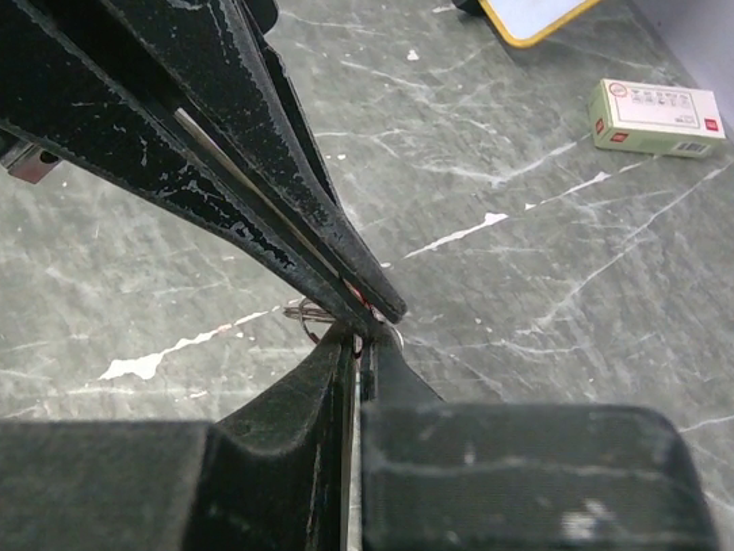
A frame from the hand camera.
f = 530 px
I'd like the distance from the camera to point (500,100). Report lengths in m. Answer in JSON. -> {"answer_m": 0.489}
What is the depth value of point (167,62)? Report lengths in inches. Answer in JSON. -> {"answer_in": 3.2}
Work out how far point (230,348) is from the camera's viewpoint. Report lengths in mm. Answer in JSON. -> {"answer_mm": 372}
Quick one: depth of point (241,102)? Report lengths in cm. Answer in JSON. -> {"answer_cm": 8.9}
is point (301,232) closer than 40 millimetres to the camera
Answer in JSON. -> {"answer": false}
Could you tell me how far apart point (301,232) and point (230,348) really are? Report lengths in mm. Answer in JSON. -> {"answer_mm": 285}
